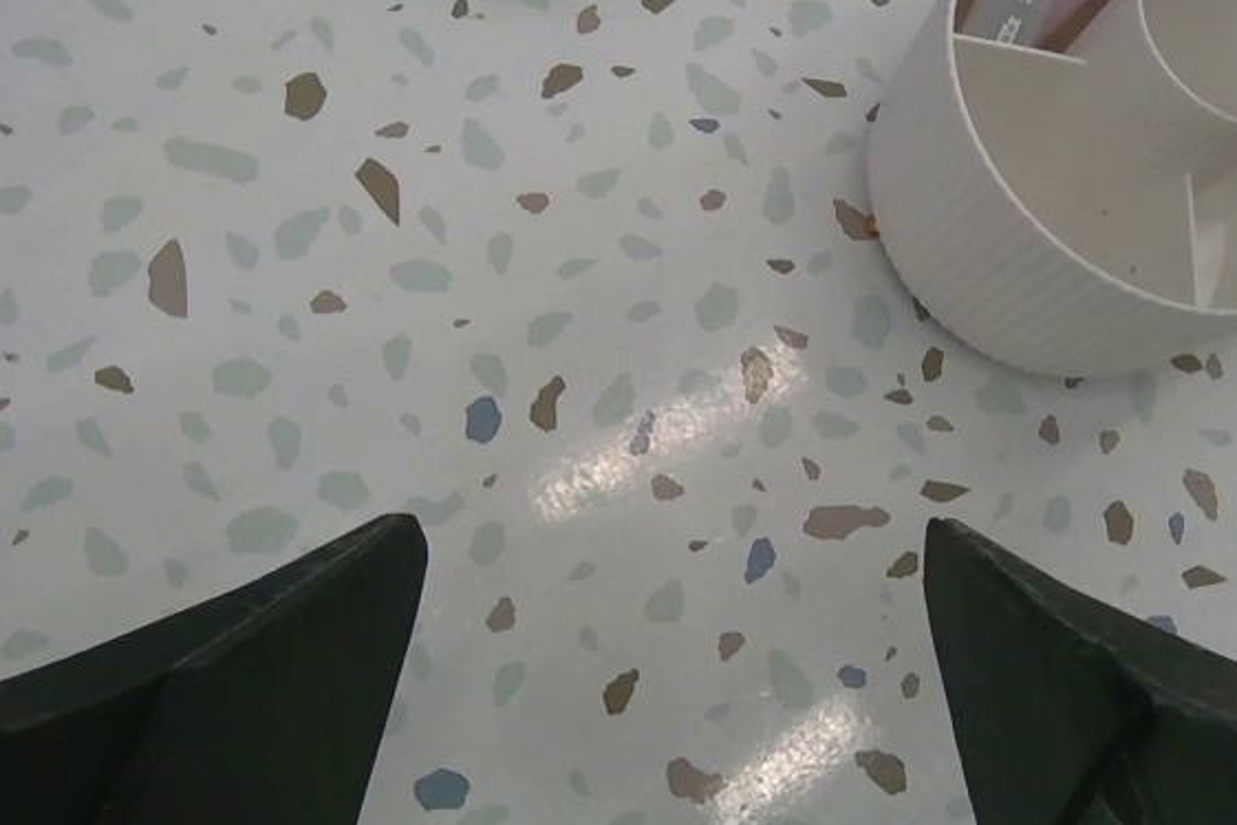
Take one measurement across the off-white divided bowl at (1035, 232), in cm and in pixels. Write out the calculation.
Real size ≈ 10.8 cm
Edge pixels: (1107, 6), (1161, 362)
Size in the image = sqrt((1161 - 1107)^2 + (362 - 6)^2) = 360 px
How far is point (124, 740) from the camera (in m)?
0.072
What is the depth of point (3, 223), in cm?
27.4
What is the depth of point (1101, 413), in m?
0.328
